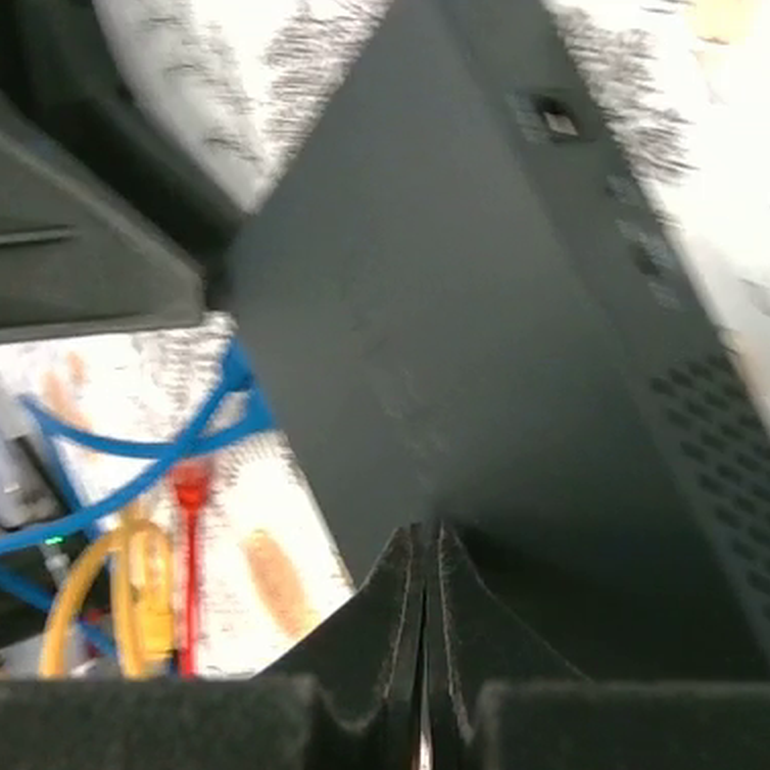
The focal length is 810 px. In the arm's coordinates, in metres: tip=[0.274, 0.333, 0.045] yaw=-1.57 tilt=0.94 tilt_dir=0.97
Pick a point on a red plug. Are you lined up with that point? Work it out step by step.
Red plug: pixel (193, 478)
Going straight down, the gripper lands at: (534, 494)
Gap right in the picture ≈ -0.163 m
Gap up in the picture ≈ -0.054 m
Picture right, in the arm's axes = (cos(yaw), sin(yaw)) = (cos(-1.57), sin(-1.57)) = (0.001, -1.000)
Picture up, in the arm's axes = (-sin(yaw), cos(yaw)) = (1.000, 0.001)
Move = gap right * picture right + gap up * picture up = -0.163 * (0.001, -1.000) + (-0.054) * (1.000, 0.001) = (-0.054, 0.163) m
Goal = tip + move = (0.274, 0.333) + (-0.054, 0.163) = (0.220, 0.496) m
Distance to move = sqrt((-0.054)^2 + 0.163^2) = 0.172 m
Lined up (within 0.02 m)? 0.172 >= 0.02, so no
